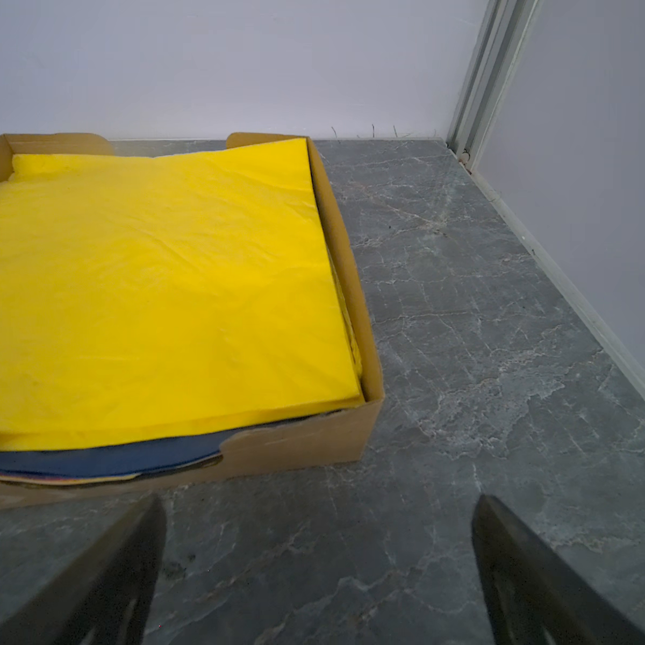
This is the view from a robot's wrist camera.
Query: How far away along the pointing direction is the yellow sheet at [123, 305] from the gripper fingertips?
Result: approx. 97 millimetres
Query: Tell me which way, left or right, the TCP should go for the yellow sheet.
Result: left
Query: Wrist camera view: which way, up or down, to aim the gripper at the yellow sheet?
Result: up
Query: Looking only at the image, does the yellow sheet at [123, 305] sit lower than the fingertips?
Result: no
